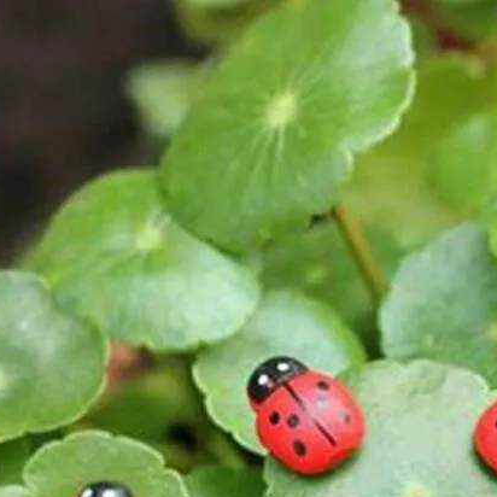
[request] Find the distance between the overlapping leaf near (428, 491) and the camera.
(A) 0.51 m
(B) 0.28 m
[reply] (B) 0.28 m
[request] Depth reading at the leaf stem near (360, 251)?
(A) 0.19 m
(B) 0.32 m
[reply] (B) 0.32 m
